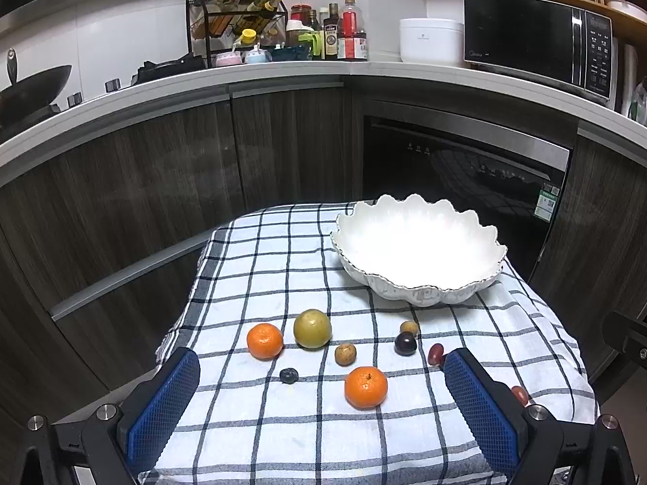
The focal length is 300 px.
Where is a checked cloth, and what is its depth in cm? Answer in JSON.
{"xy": [267, 469], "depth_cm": 23.4}
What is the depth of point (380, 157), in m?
0.84
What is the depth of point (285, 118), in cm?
70.4
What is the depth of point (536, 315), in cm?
35.4
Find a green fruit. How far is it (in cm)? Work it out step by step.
Location: (313, 325)
Opposite edges: (312, 309), (312, 348)
Size in the image = 348 - 309 = 39 px
Physical size ~ 4.9 cm
Depth = focal length * physical size / size in the image = 300 * 4.9 / 39 = 37.7 cm
